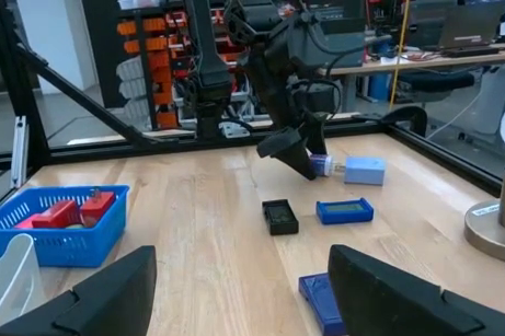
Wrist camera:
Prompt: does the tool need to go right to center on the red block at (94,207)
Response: No.

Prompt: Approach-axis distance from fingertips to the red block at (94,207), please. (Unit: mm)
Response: Approximately 281 millimeters.

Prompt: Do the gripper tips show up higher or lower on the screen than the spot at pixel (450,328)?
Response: Higher.

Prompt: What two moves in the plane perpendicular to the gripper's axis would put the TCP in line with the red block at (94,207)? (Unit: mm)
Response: Left 142 millimeters, then down 98 millimeters.

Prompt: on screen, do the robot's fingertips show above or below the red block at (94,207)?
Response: Below.

